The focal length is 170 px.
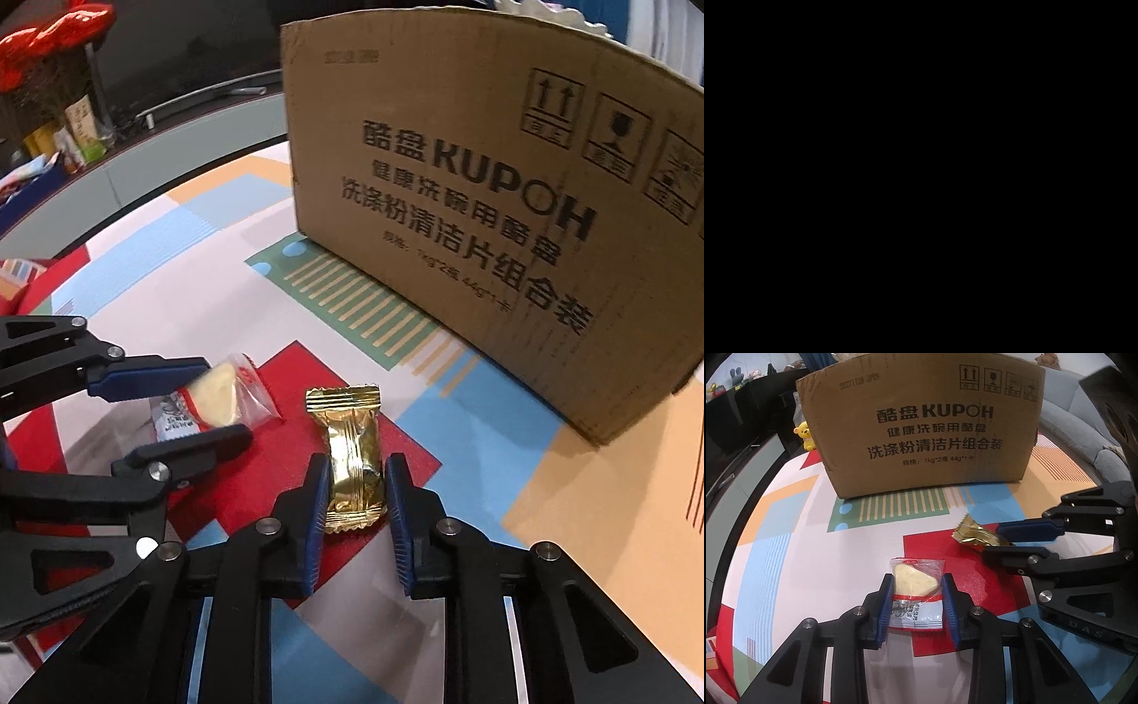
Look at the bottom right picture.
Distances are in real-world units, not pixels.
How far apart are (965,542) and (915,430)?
10.6 cm

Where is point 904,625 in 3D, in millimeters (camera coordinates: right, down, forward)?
(-11, 62, 100)

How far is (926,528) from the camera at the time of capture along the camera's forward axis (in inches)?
6.51

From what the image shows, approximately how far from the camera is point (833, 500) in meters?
0.205

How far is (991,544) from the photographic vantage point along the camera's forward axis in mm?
131

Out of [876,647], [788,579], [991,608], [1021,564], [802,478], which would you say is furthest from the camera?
[802,478]

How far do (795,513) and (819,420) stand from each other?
0.478 ft

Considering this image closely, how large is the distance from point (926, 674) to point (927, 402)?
0.209 metres

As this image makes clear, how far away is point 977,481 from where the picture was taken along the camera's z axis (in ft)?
0.656

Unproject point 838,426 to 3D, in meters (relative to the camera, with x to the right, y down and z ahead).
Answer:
(-0.073, -0.091, 0.122)

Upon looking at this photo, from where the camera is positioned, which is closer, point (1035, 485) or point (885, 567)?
point (885, 567)

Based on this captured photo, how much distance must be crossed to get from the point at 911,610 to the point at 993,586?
0.226 feet

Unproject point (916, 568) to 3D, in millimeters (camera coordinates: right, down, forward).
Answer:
(-4, 29, 125)

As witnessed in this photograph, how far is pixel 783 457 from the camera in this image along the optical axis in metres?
1.127

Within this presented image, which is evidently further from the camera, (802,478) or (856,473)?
(802,478)

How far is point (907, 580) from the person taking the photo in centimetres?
11.8

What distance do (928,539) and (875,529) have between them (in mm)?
55

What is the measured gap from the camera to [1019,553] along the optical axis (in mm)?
99

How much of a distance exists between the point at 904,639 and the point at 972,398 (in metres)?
0.200

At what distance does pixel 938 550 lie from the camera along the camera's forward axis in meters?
0.150

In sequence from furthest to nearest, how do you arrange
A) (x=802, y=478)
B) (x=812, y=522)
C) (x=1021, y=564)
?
(x=802, y=478) > (x=812, y=522) > (x=1021, y=564)

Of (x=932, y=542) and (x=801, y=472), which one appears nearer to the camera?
(x=932, y=542)

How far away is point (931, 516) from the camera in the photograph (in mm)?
174
